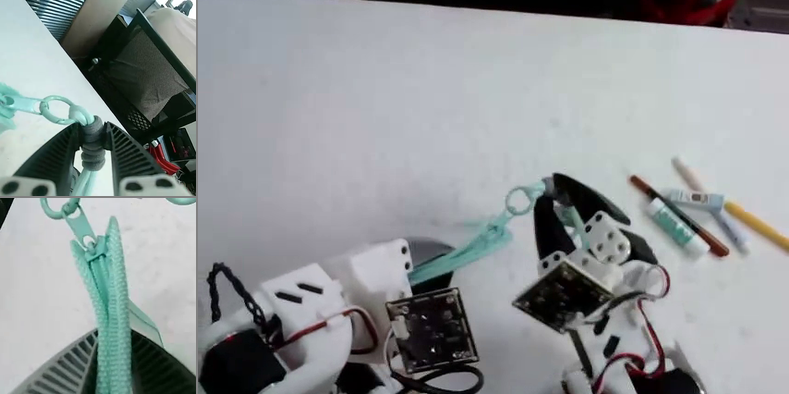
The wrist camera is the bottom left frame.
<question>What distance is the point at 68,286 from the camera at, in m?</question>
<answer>~0.420 m</answer>
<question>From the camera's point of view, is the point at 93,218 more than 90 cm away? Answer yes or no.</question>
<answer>no</answer>
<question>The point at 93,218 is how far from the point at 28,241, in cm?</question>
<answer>~13.0 cm</answer>
